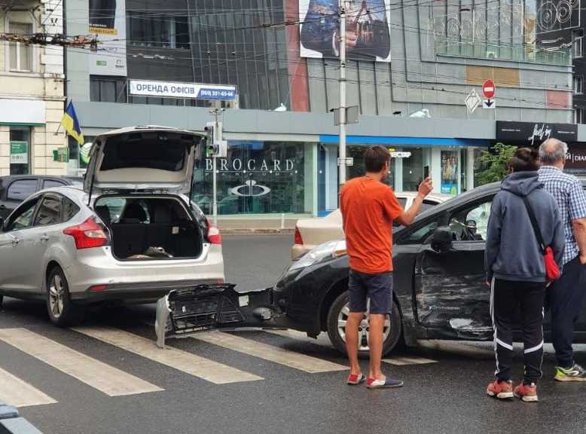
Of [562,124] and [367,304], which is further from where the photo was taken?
[562,124]

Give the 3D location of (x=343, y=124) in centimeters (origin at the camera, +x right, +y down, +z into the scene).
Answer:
(157, -285, 2686)

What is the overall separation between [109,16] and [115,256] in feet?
110

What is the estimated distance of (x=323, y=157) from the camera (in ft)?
127

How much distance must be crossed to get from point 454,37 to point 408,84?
4.69 m

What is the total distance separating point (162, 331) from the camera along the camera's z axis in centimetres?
813

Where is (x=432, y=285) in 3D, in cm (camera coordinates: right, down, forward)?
(118, 58, 734)

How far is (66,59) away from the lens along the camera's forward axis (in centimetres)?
3488

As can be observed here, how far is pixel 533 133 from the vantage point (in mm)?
44812

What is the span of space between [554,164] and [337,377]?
2.35 metres

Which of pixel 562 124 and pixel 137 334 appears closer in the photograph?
pixel 137 334

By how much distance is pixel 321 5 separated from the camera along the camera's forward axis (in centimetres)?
4269

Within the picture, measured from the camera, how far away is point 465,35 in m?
48.5

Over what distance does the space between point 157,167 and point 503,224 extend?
15.5 feet

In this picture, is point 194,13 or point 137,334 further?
point 194,13

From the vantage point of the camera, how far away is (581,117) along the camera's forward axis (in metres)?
62.5

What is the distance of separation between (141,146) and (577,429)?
18.5ft

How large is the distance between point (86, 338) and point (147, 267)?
3.12ft

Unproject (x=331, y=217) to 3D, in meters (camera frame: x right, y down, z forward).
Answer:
(0.56, 0.01, 12.51)

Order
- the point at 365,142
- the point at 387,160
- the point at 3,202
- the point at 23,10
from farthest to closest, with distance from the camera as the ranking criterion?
1. the point at 365,142
2. the point at 23,10
3. the point at 3,202
4. the point at 387,160

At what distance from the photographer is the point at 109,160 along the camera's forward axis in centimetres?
927

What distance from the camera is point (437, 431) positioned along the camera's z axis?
17.5 feet

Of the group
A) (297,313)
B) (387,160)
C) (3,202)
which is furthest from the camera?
(3,202)
